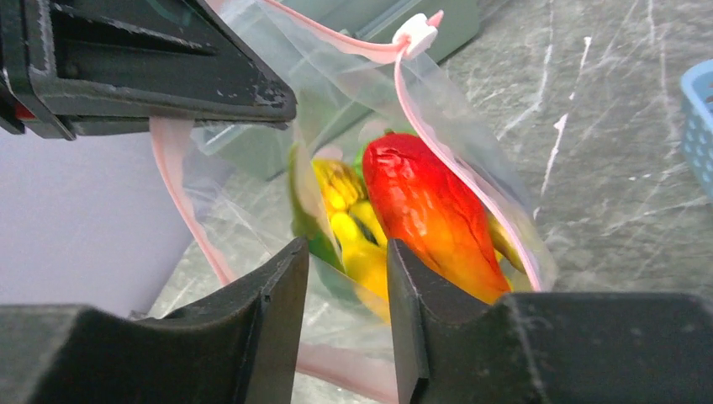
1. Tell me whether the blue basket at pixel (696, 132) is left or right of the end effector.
Right.
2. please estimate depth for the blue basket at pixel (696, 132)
About 26.5cm.
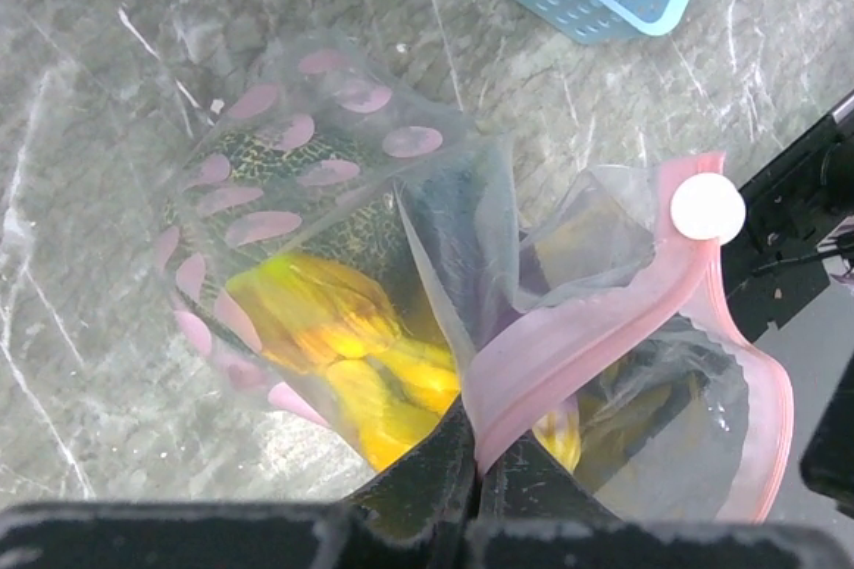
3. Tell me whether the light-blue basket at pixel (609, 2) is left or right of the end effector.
Right.
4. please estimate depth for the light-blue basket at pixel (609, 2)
About 33.8cm.
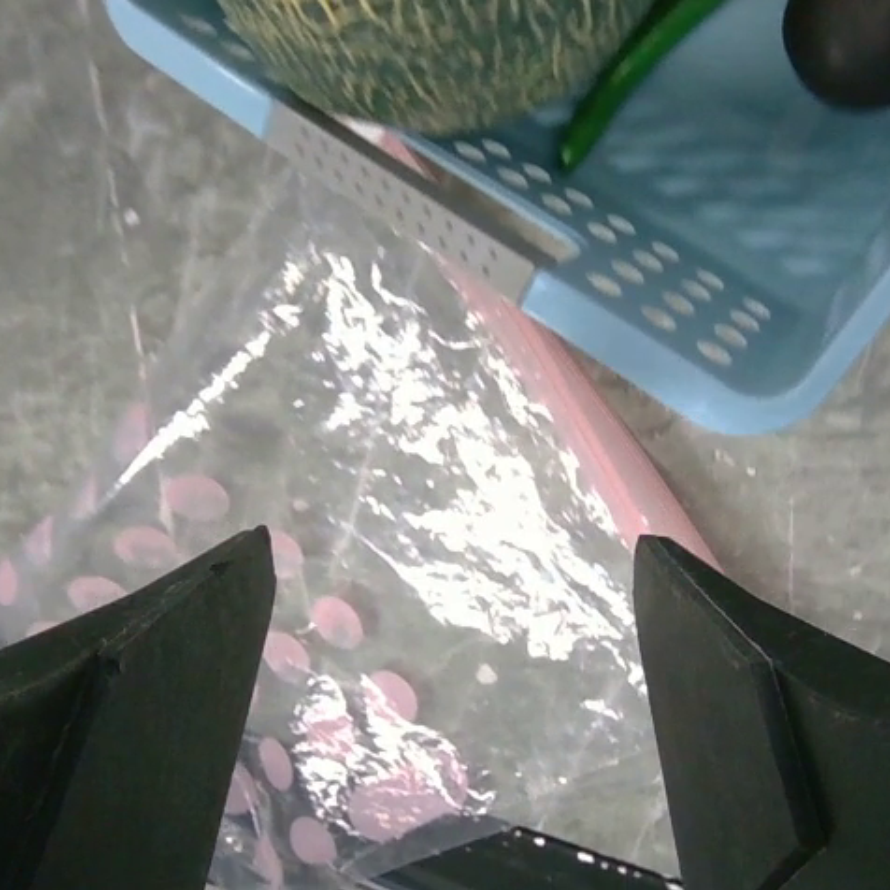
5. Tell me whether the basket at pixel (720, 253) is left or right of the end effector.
Right.
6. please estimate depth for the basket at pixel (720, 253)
About 23.9cm.
